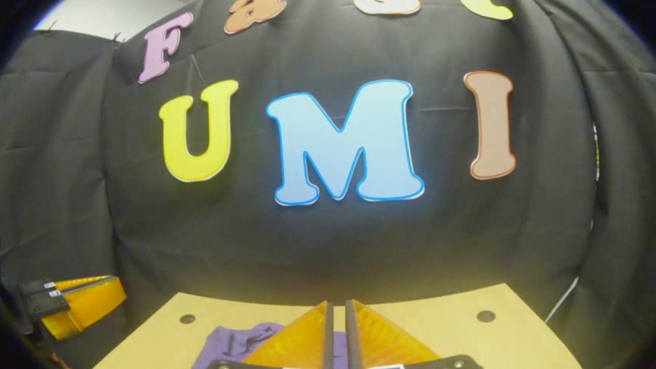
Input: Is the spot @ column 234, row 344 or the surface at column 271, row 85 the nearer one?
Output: The spot @ column 234, row 344.
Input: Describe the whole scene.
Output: Colorful cutout letters hang against a dark cloth backdrop, with a few more partly cut off at the top of the view. Below them is a light wood-colored table with a purple cloth on it, and orange gripper fingers reach in from the bottom edge. Another orange gripper is visible at the lower left.
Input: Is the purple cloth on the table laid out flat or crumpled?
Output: Crumpled
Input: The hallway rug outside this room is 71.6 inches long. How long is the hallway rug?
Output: The hallway rug is 71.6 inches long.
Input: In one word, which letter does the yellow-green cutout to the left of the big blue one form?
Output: U
